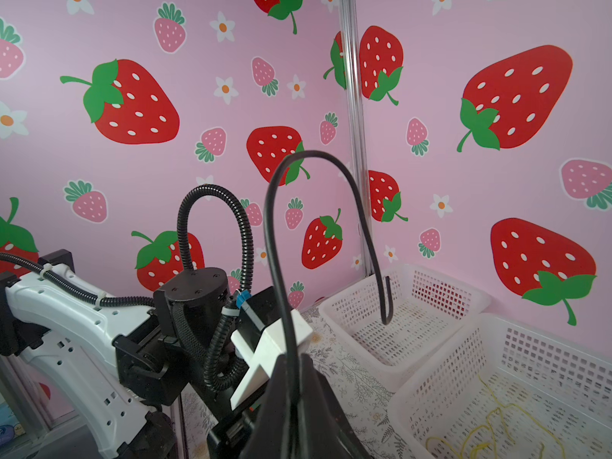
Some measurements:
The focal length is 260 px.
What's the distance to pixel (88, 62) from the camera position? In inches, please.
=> The camera is 20.1in from pixel (88, 62).
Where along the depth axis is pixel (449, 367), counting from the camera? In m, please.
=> Roughly 0.509m from the viewpoint.
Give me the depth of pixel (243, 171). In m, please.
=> I'd say 0.719m.
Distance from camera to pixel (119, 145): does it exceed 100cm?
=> No.
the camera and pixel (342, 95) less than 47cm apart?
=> No.
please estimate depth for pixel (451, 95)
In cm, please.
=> 61.9cm.
